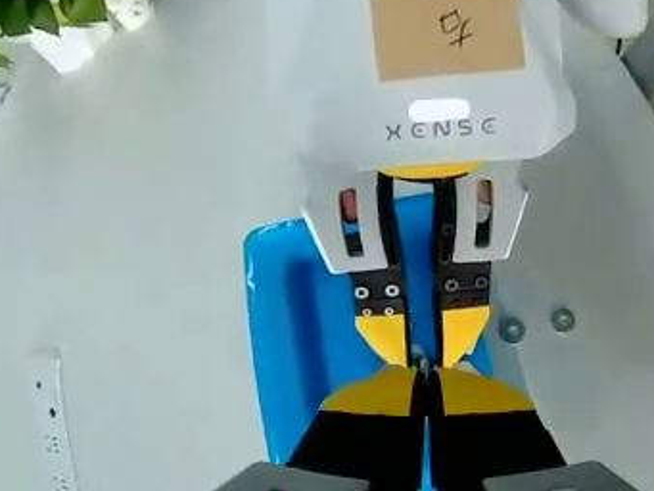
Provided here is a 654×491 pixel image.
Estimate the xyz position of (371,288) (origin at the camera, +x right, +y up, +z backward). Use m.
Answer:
(0.017, -0.017, -0.160)

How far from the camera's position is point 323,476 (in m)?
0.06

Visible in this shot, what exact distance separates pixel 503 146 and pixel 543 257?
205 millimetres

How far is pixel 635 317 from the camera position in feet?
0.67

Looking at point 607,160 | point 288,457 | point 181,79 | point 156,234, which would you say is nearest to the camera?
point 288,457

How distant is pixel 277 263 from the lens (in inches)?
10.34

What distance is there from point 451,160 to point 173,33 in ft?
1.57

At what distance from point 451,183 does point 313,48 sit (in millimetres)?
87

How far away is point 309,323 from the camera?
10.34 inches

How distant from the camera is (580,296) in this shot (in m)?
0.22

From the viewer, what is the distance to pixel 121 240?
333 mm

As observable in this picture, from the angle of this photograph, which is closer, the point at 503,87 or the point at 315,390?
the point at 503,87

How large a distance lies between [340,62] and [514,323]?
0.22 m

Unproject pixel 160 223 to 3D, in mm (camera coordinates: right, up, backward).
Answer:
(-144, 14, -326)

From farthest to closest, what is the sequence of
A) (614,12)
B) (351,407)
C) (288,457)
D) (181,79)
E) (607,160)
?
(181,79) > (607,160) > (288,457) > (351,407) > (614,12)

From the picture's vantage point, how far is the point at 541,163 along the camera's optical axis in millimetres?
256

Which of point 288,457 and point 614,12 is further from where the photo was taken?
point 288,457

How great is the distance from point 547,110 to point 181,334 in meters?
0.29

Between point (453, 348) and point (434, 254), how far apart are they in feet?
0.15

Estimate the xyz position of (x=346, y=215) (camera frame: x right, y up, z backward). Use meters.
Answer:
(0.007, 0.011, -0.150)

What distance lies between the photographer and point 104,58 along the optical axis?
452 mm

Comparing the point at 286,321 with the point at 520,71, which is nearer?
the point at 520,71

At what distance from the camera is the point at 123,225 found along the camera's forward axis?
0.34m
